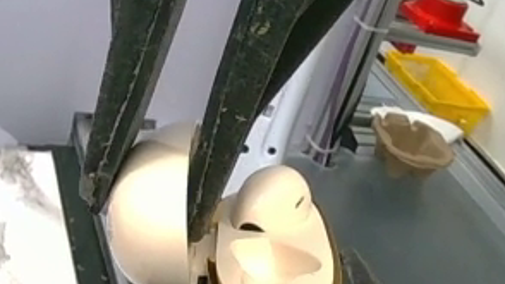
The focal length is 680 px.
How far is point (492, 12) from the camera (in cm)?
292.2
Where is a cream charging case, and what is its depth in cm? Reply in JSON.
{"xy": [270, 264], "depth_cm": 11.7}
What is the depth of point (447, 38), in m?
1.411
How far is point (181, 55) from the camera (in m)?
0.748
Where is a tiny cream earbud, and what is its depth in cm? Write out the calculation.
Location: (273, 200)
Edge pixels: (234, 198), (311, 198)
Span in pixels = 311 - 234 = 77 px
Physical span: about 1.5 cm
Distance = focal length * physical span / span in pixels = 680 * 1.5 / 77 = 13.2 cm
